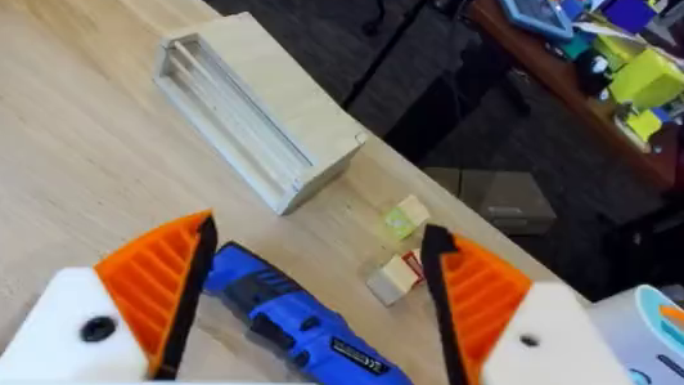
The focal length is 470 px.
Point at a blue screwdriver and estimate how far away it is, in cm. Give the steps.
Position in the image: (310, 348)
Endpoints: (307, 376), (348, 323)
Size in the image = √((348 − 307)² + (376 − 323)²) = 67 px
Physical size ≈ 4.9 cm
Distance from the camera = focal length × physical size ÷ size in the image = 470 × 4.9 ÷ 67 = 34.4 cm
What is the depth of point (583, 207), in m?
2.513
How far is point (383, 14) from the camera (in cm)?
261.3
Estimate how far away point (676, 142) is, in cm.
130.4
